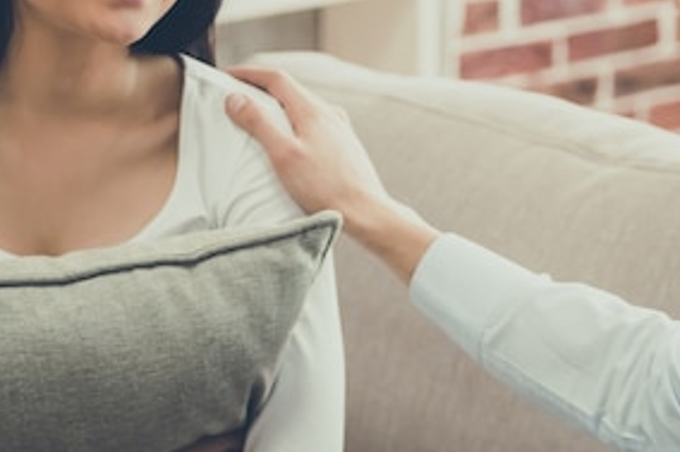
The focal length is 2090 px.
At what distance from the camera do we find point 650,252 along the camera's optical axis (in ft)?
6.70

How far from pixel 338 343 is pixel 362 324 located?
320mm

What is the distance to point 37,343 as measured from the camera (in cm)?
171

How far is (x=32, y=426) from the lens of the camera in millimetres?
1720

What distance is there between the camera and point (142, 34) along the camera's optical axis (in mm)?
1943

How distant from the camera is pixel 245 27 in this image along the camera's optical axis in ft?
11.1

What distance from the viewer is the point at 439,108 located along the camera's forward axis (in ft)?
7.65

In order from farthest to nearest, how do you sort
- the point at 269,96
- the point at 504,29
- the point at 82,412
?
1. the point at 504,29
2. the point at 269,96
3. the point at 82,412

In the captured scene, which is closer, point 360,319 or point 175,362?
point 175,362

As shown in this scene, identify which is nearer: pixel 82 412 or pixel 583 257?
pixel 82 412

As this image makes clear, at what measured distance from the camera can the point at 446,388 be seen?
6.95 ft

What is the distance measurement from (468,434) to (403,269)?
262 mm

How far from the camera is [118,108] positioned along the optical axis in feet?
6.54

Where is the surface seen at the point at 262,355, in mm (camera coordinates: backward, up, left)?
(-1781, -110, 66)

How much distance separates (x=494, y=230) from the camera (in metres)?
2.17

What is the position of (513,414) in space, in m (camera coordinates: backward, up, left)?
(-2.06, -0.19, -0.17)

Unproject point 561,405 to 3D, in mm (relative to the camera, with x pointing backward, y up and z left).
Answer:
(-1798, -154, -190)

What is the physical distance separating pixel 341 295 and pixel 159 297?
53 centimetres

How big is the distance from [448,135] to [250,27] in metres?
1.17

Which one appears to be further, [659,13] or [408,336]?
[659,13]

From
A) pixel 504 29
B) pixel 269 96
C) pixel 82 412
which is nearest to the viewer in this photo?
pixel 82 412

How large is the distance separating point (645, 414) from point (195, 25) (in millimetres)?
624

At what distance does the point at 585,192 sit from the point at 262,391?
18.7 inches
